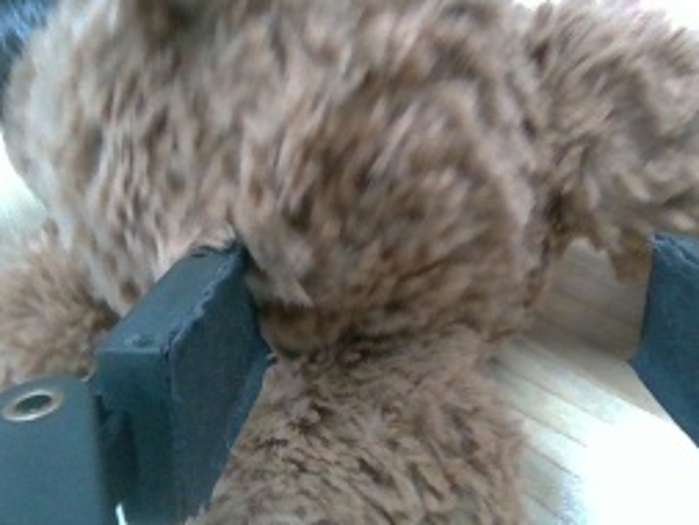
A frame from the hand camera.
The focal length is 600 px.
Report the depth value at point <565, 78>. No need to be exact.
14cm
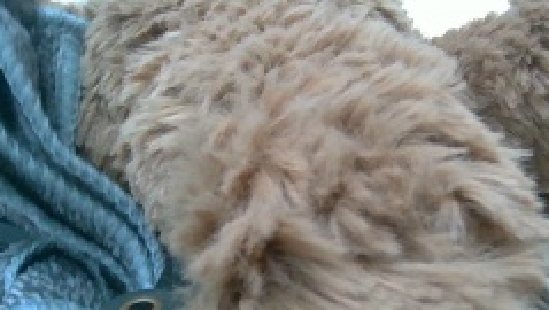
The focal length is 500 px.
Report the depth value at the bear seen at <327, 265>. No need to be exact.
7cm
